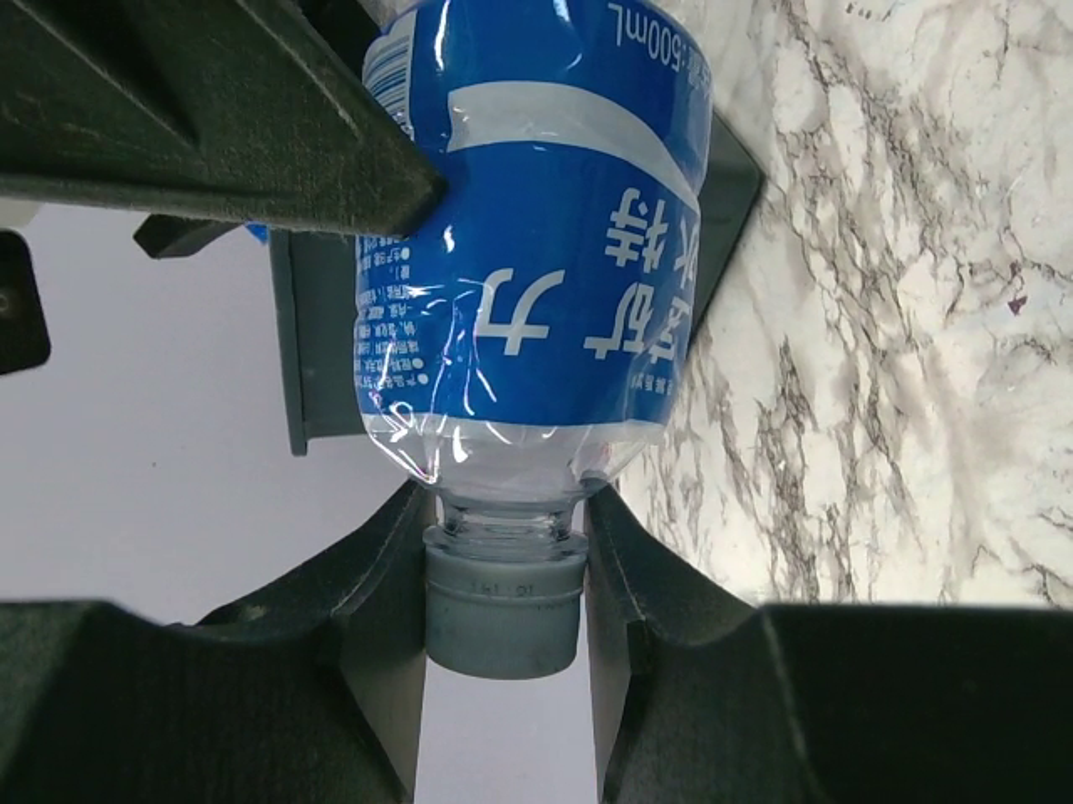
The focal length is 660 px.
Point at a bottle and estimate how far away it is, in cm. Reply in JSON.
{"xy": [523, 327], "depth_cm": 10.0}
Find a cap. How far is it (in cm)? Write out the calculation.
Location: (500, 618)
Endpoints: (427, 612), (579, 619)
Span in pixels = √((579 - 427)² + (619 - 612)²) = 152 px
Actual span ≈ 2.7 cm
Depth = focal length × actual span / span in pixels = 660 × 2.7 / 152 = 11.7 cm
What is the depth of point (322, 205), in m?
0.10
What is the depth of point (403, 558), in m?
0.10
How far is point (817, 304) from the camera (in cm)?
43.4
